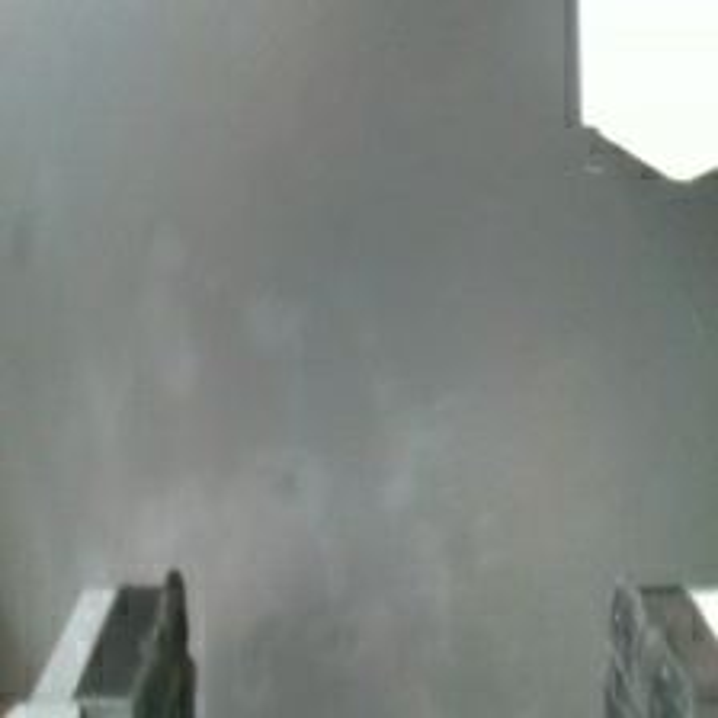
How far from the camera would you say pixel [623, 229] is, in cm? Roughly 14.6 cm from the viewpoint.
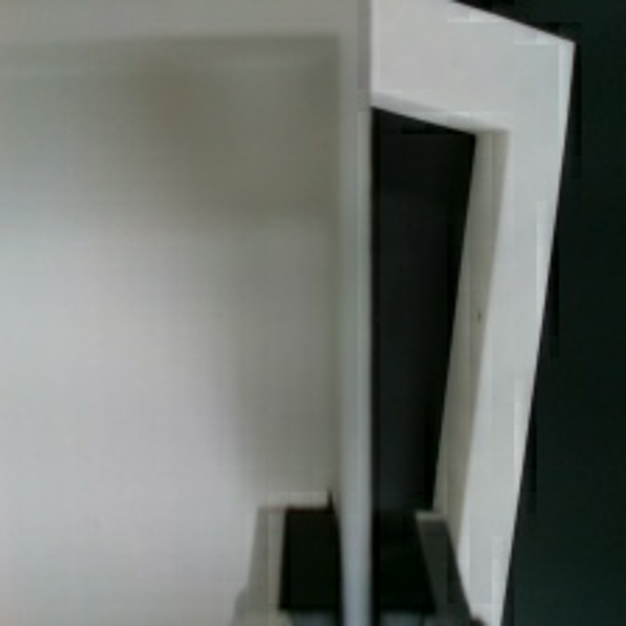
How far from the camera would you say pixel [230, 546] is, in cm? Roughly 14.2 cm from the viewpoint.
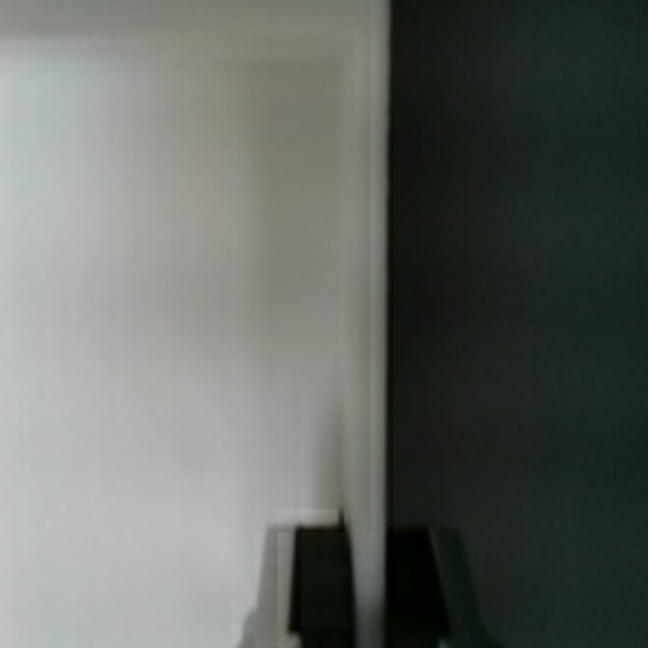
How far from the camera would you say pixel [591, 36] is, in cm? Roughly 18.2 cm from the viewpoint.
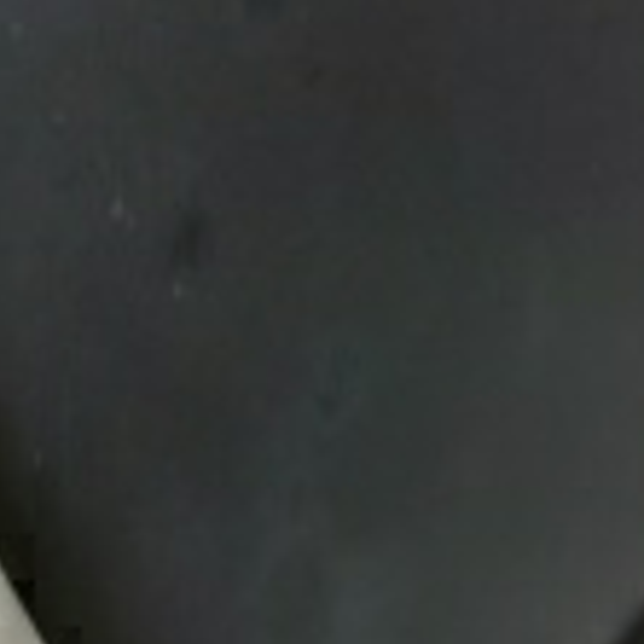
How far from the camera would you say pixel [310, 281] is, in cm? Roughly 19.9 cm from the viewpoint.
